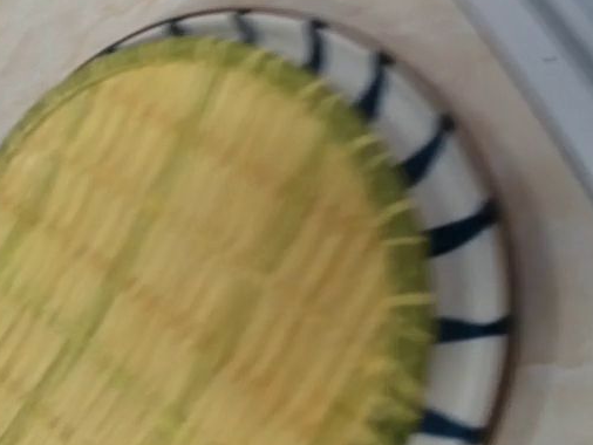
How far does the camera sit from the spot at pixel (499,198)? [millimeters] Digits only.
190
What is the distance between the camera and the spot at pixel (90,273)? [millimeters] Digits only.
198
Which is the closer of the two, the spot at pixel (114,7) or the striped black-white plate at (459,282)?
striped black-white plate at (459,282)
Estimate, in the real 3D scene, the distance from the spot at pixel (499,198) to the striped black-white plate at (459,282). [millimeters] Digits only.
41
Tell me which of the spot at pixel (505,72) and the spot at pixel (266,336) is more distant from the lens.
spot at pixel (505,72)
